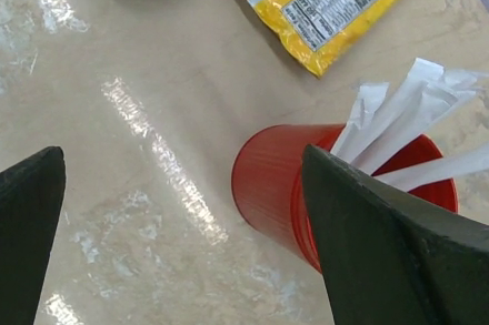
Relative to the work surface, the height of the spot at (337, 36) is 3.1 cm.
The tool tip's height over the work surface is 24.6 cm.
